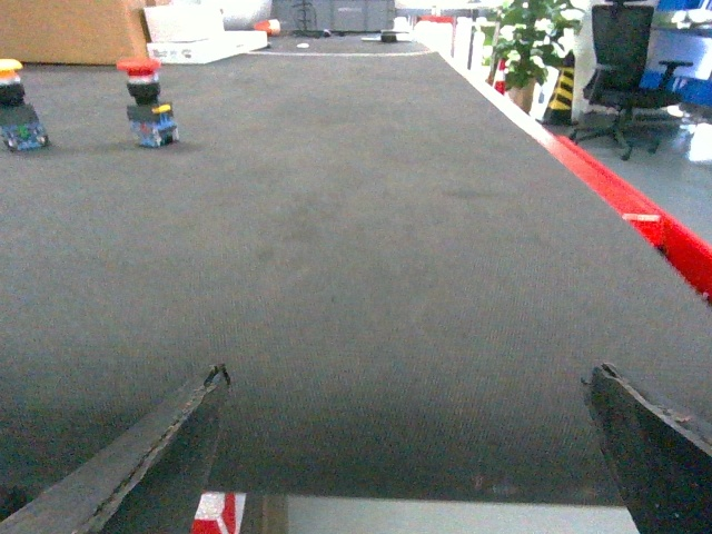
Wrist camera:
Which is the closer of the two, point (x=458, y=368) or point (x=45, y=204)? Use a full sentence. Of point (x=458, y=368) and point (x=45, y=204), the camera is closer to point (x=458, y=368).
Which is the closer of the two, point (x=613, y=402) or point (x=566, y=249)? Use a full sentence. Of point (x=613, y=402) and point (x=566, y=249), the camera is closer to point (x=613, y=402).
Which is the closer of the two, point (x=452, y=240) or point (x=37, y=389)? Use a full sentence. Of point (x=452, y=240) and point (x=37, y=389), the camera is closer to point (x=37, y=389).
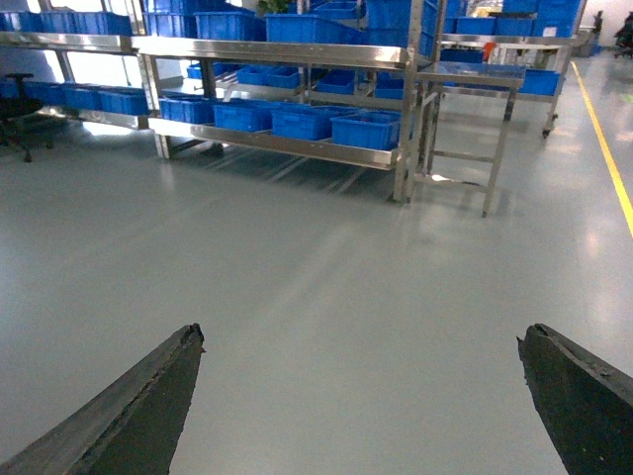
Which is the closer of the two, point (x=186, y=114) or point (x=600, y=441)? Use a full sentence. Of point (x=186, y=114) and point (x=600, y=441), the camera is closer to point (x=600, y=441).
